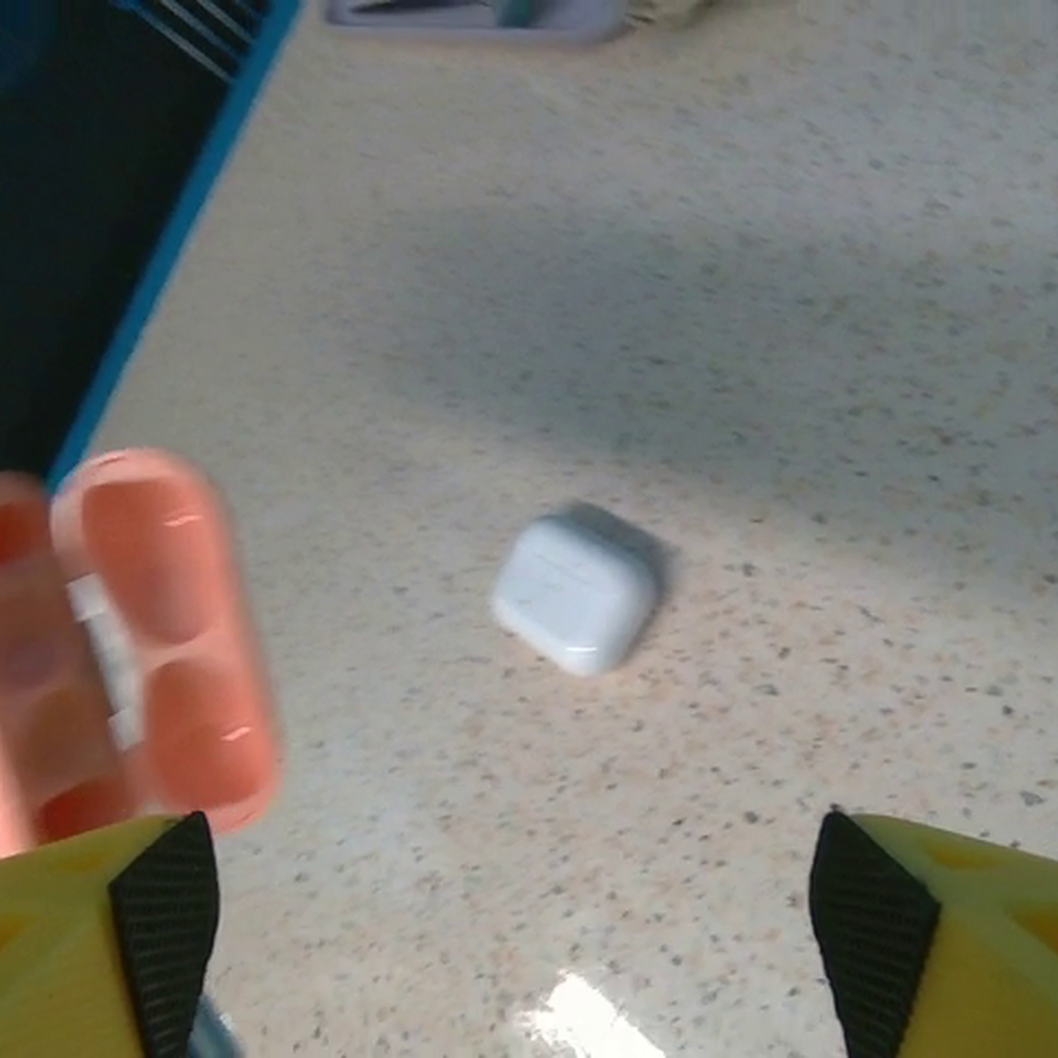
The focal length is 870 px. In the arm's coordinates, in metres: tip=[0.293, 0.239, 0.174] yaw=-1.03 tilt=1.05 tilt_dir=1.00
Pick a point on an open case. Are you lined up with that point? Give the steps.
Open case: at (76, 651)
Where the gripper would land if lowered straight down: (922, 894)
Error right in the picture ≈ -0.055 m
Error up in the picture ≈ 0.028 m
Picture right, in the arm's axes = (cos(yaw), sin(yaw)) = (cos(-1.03), sin(-1.03)) = (0.515, -0.857)
Picture up, in the arm's axes = (-sin(yaw), cos(yaw)) = (0.857, 0.515)
Move = error right × picture right + error up × picture up = -0.055 × (0.515, -0.857) + 0.028 × (0.857, 0.515) = (-0.004, 0.062) m
Target = tip + move = (0.293, 0.239) + (-0.004, 0.062) = (0.289, 0.301) m
Length of the move = √((-0.004)² + 0.062²) = 0.062 m
Lined up (within 0.02 m)? 0.062 ≥ 0.02, so no
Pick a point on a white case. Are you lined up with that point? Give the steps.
White case: at (574, 585)
Where the gripper would land if lowered straight down: (922, 894)
Error right in the picture ≈ -0.085 m
Error up in the picture ≈ 0.098 m
Picture right, in the arm's axes = (cos(yaw), sin(yaw)) = (cos(-1.03), sin(-1.03)) = (0.515, -0.857)
Picture up, in the arm's axes = (-sin(yaw), cos(yaw)) = (0.857, 0.515)
Move = error right × picture right + error up × picture up = -0.085 × (0.515, -0.857) + 0.098 × (0.857, 0.515) = (0.040, 0.123) m
Target = tip + move = (0.293, 0.239) + (0.040, 0.123) = (0.333, 0.362) m
Length of the move = √(0.040² + 0.123²) = 0.129 m
Lined up (within 0.02 m)? 0.129 ≥ 0.02, so no
